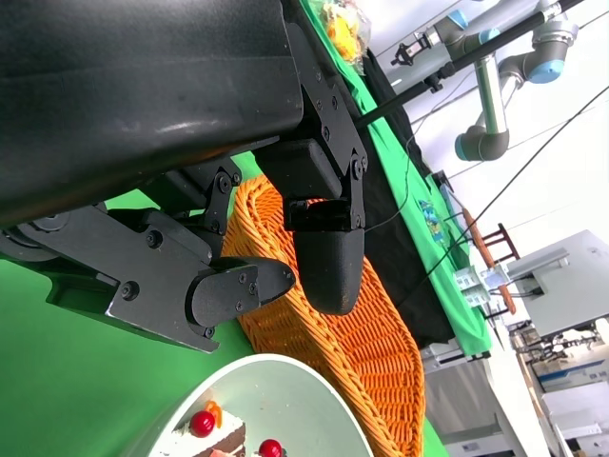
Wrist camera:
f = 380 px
Q1. Please report the distance between the lens and the basket at (332,353).
(A) 30 centimetres
(B) 59 centimetres
A1. (A) 30 centimetres

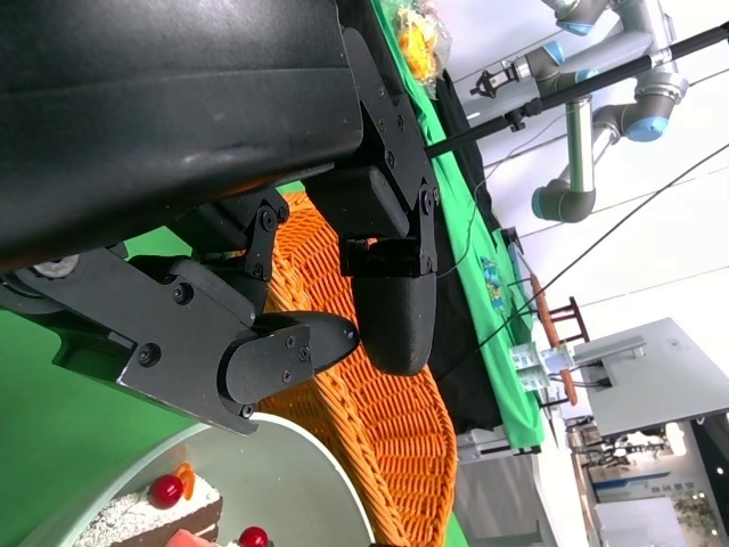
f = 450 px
Q2. Please report the distance between the lens and the basket at (376,433).
(A) 6 centimetres
(B) 46 centimetres
(C) 23 centimetres
(D) 12 centimetres
A2. (B) 46 centimetres

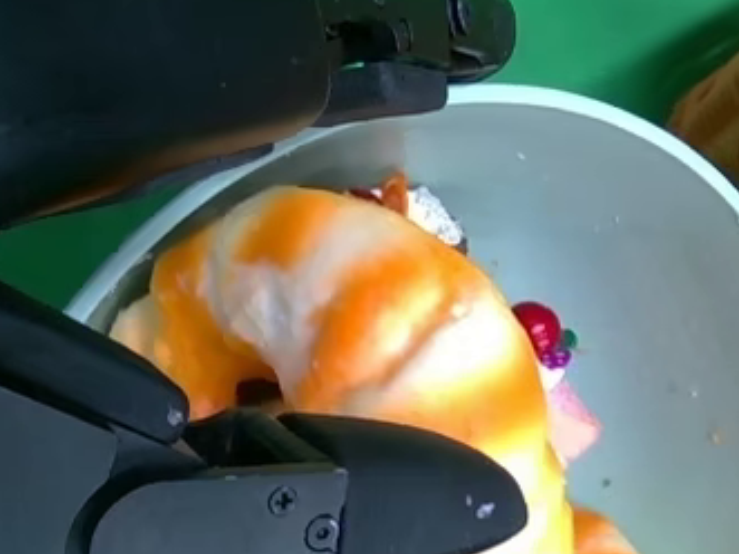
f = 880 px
Q3. Please report the distance between the lens and the spot at pixel (603,474).
(A) 27 centimetres
(B) 57 centimetres
A3. (A) 27 centimetres

